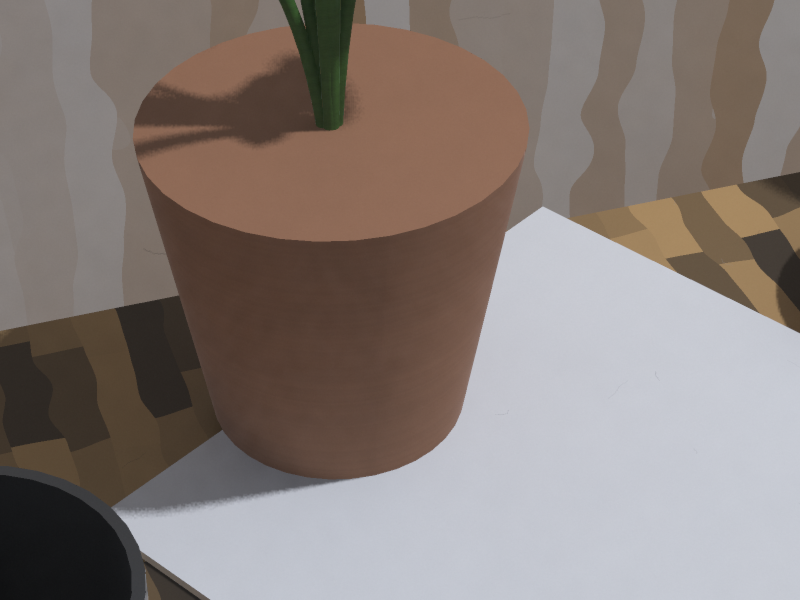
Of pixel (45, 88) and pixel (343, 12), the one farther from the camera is pixel (45, 88).
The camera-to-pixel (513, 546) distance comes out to 58.7cm.
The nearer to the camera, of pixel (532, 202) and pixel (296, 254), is pixel (296, 254).
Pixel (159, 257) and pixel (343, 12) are 32.6cm apart.
